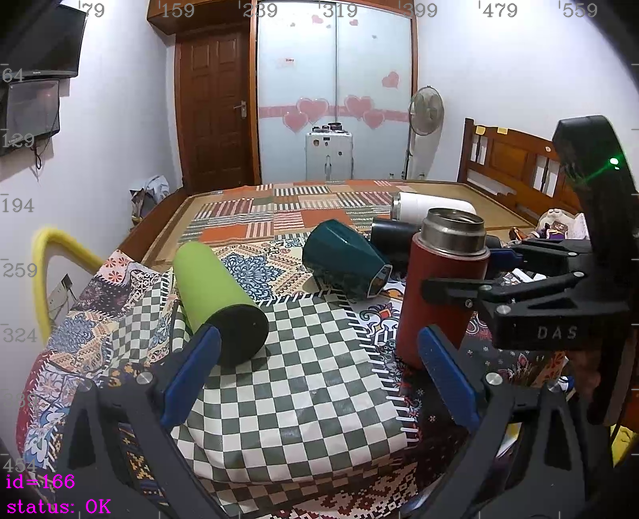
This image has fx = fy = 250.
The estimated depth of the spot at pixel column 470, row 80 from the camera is 1178 mm.
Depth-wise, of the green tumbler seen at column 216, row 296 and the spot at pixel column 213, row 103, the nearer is the green tumbler seen at column 216, row 296.
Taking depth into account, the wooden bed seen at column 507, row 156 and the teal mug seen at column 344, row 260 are 1533 mm apart.
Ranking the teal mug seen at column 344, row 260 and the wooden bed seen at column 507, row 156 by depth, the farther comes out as the wooden bed.
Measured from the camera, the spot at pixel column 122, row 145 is 1210 mm away.
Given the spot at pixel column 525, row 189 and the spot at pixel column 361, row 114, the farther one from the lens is the spot at pixel column 361, row 114.
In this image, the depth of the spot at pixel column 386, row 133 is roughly 2051 mm.
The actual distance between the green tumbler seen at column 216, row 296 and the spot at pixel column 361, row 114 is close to 2231 mm.
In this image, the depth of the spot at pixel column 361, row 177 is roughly 2240 mm.
